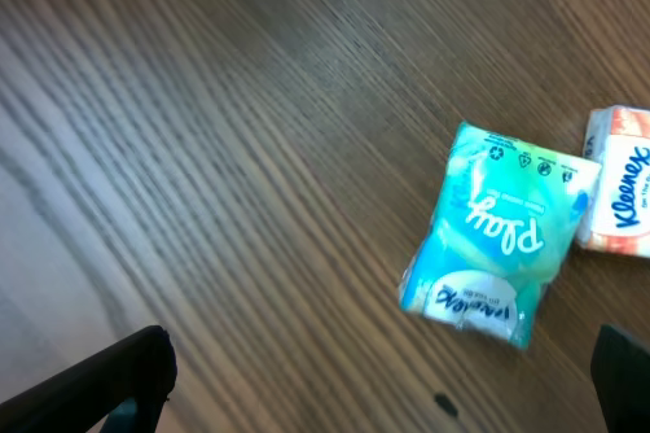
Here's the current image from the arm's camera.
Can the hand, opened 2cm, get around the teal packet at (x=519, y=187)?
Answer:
No
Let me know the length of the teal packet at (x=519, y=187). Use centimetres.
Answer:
It's 6.7cm long.
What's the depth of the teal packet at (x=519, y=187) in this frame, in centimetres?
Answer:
Roughly 14.0cm.
